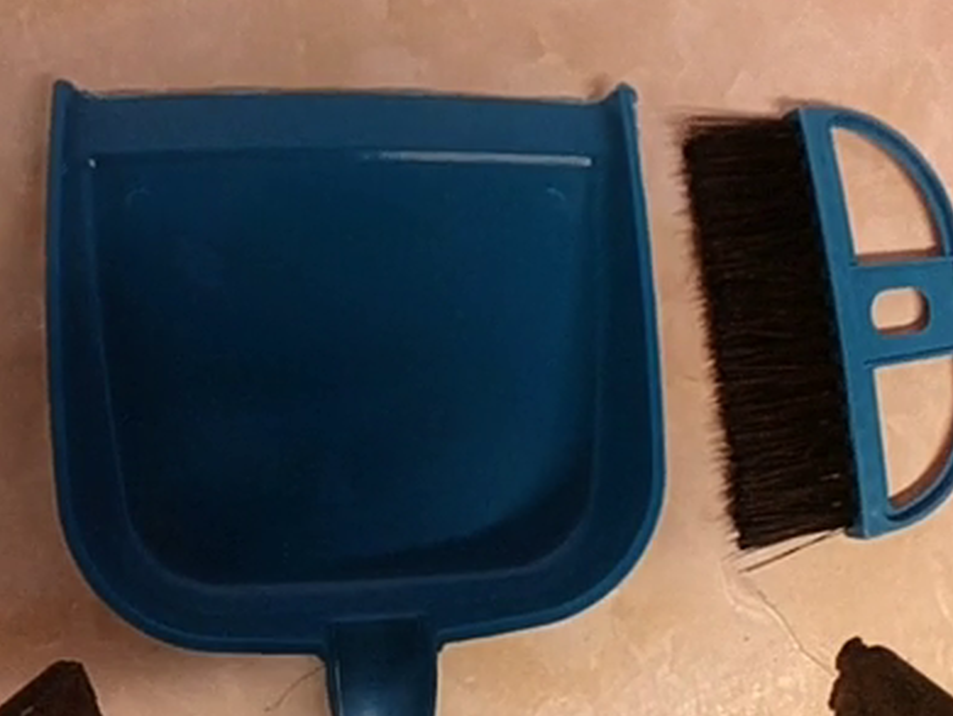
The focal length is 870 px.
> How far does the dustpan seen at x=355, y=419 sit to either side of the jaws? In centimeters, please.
2.2cm left
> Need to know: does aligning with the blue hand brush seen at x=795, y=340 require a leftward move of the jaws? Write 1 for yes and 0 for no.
0
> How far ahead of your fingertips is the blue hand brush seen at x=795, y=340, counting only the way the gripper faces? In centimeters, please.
About 10.7cm
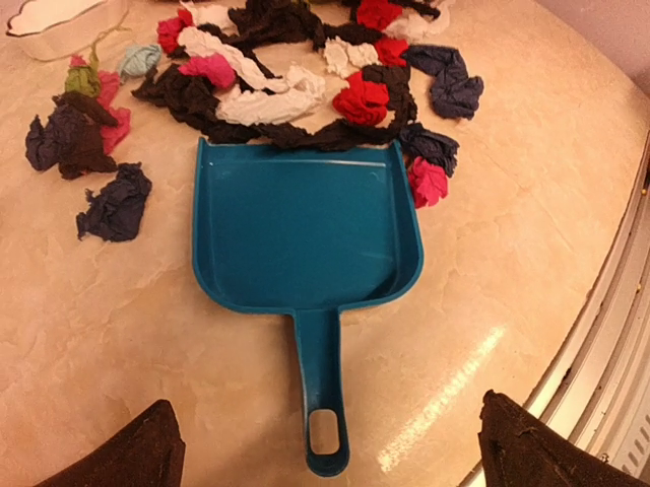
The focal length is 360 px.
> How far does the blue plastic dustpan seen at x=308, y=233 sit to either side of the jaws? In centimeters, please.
1.0cm left
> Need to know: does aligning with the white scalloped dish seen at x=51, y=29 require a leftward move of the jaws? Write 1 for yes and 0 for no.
1
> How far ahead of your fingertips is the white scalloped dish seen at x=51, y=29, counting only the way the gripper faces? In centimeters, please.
About 20.7cm
